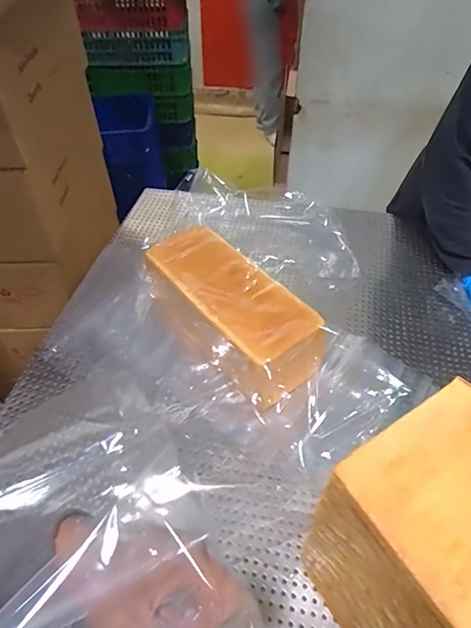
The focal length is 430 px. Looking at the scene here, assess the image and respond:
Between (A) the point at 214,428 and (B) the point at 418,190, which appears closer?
(A) the point at 214,428

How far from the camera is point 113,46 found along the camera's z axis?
177.4cm

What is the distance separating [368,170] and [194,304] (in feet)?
4.321

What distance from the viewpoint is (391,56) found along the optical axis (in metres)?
1.441

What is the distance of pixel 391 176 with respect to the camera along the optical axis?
1729 millimetres

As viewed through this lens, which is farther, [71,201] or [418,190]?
[71,201]

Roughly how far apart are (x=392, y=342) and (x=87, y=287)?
0.638 meters

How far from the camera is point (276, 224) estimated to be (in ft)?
3.539

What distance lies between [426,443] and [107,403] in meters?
0.533

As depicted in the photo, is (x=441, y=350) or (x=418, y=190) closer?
(x=441, y=350)

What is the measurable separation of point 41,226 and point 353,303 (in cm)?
79.4

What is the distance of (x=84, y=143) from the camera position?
3.884 feet

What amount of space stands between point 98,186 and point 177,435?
0.934 metres

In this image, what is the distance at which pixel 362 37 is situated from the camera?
140.5cm

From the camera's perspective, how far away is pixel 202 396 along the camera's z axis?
0.734 metres

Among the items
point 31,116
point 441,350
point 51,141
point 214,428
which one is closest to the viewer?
point 214,428

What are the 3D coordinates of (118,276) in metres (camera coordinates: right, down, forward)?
(-0.255, -0.081, 0.931)

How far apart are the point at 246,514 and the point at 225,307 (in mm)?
313

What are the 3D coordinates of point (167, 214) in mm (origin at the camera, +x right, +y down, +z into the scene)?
(-174, -256, 1104)

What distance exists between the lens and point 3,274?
1.139 meters

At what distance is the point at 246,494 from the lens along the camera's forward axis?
62.1 centimetres

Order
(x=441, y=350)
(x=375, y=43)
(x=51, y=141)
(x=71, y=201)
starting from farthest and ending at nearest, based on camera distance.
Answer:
(x=375, y=43), (x=71, y=201), (x=51, y=141), (x=441, y=350)

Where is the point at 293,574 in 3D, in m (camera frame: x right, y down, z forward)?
(0.075, 0.335, 0.553)
